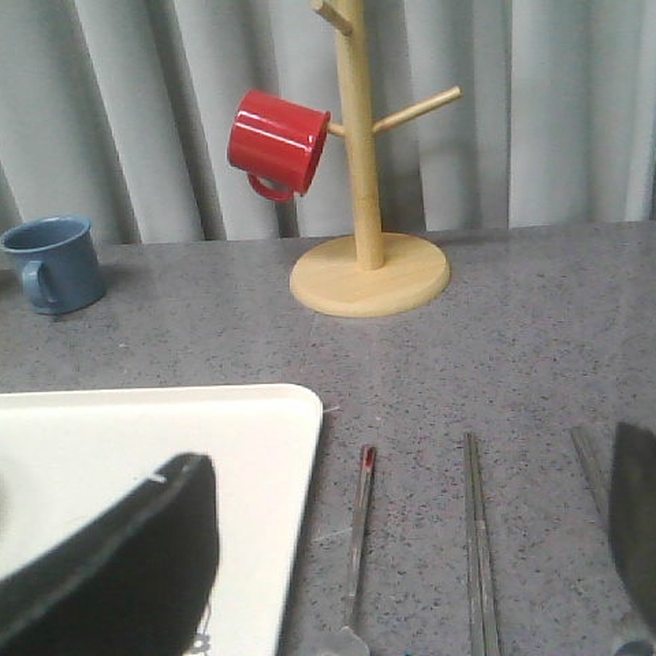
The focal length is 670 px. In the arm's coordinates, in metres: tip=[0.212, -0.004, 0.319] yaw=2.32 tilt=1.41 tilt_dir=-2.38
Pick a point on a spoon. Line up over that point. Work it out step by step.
Spoon: pixel (346, 636)
Going straight down, the gripper lands: below the image
Error right in the image ~ -0.053 m
Error up in the image ~ 0.118 m
Image right, in the arm's axes = (cos(yaw), sin(yaw)) = (cos(2.32), sin(2.32)) = (-0.681, 0.732)
Image up, in the arm's axes = (-sin(yaw), cos(yaw)) = (-0.732, -0.681)
Move = error right * image right + error up * image up = -0.053 * (-0.681, 0.732) + 0.118 * (-0.732, -0.681) = (-0.050, -0.119) m
Target = tip + move = (0.212, -0.004) + (-0.050, -0.119) = (0.162, -0.123) m
Distance to move = sqrt((-0.050)**2 + (-0.119)**2) = 0.129 m
Lined up before the move (within 0.02 m)? 0.129 >= 0.02, so no
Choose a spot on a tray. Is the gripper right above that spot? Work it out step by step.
Tray: pixel (58, 454)
Going straight down, the gripper lands: below the image
Error right in the image ~ -0.250 m
Error up in the image ~ 0.250 m
Image right, in the arm's axes = (cos(yaw), sin(yaw)) = (cos(2.32), sin(2.32)) = (-0.681, 0.732)
Image up, in the arm's axes = (-sin(yaw), cos(yaw)) = (-0.732, -0.681)
Move = error right * image right + error up * image up = -0.250 * (-0.681, 0.732) + 0.250 * (-0.732, -0.681) = (-0.013, -0.353) m
Target = tip + move = (0.212, -0.004) + (-0.013, -0.353) = (0.199, -0.357) m
Distance to move = sqrt((-0.013)**2 + (-0.353)**2) = 0.353 m
Lined up (within 0.02 m)? 0.353 >= 0.02, so no
